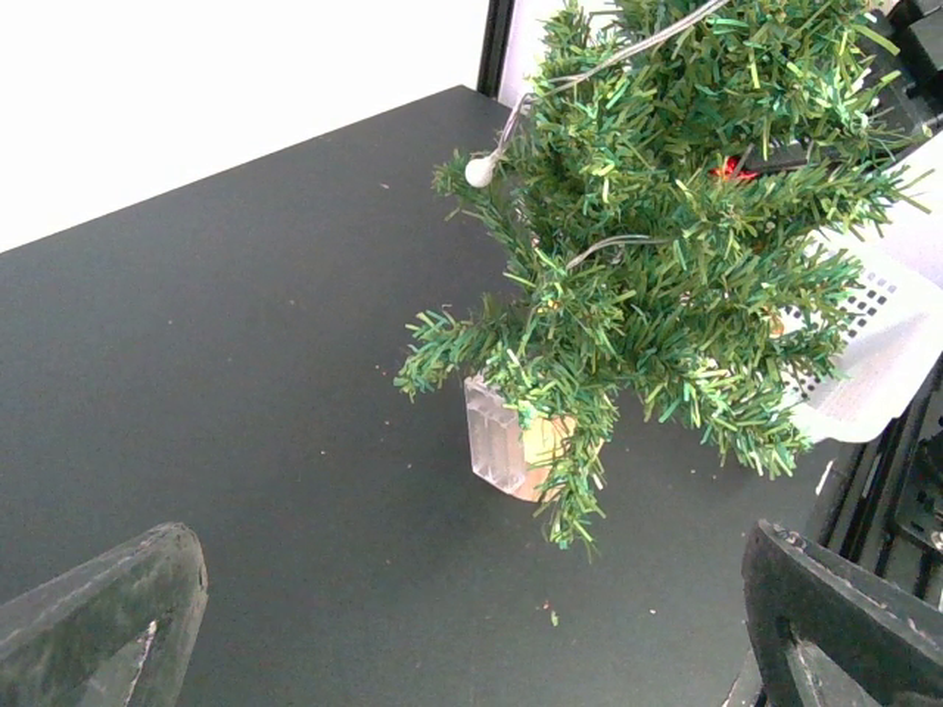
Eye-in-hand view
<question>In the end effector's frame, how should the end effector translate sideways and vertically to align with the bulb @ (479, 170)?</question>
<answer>Left: 1 mm / up: 28 mm</answer>
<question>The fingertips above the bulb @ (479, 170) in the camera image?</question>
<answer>No</answer>
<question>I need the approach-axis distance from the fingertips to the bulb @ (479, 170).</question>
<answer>254 mm</answer>
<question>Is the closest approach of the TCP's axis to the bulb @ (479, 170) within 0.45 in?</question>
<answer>No</answer>
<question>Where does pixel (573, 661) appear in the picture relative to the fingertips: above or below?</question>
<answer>Below</answer>
